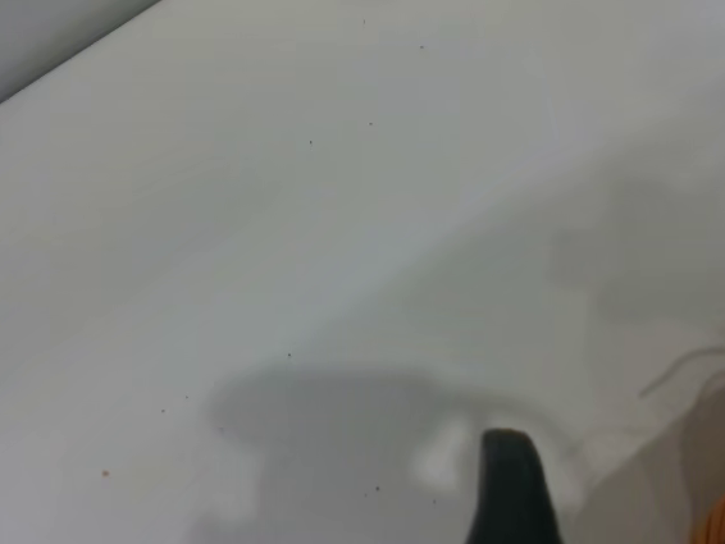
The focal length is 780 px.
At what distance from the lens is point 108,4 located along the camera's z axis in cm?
40.8

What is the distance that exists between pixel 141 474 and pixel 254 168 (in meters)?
0.148

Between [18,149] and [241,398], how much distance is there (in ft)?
0.533

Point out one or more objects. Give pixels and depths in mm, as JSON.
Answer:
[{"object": "table", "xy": [288, 168], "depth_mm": 378}]

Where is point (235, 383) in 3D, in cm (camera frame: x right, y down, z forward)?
(-5.7, 5.0, 35.0)

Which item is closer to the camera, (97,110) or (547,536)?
(547,536)

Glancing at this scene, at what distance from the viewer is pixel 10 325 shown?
360mm

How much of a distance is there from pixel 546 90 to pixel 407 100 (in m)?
0.067

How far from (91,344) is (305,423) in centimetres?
10.2

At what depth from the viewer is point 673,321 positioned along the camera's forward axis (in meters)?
0.353

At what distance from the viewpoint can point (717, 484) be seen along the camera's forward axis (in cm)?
33.6

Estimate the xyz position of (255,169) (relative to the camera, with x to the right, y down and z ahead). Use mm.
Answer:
(-51, -49, 378)

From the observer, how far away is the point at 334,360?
1.154 ft

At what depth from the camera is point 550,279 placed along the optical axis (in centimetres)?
36.0

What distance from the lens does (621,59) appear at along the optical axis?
1.268 ft

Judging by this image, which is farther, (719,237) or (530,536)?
(719,237)

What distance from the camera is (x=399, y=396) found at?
348 mm
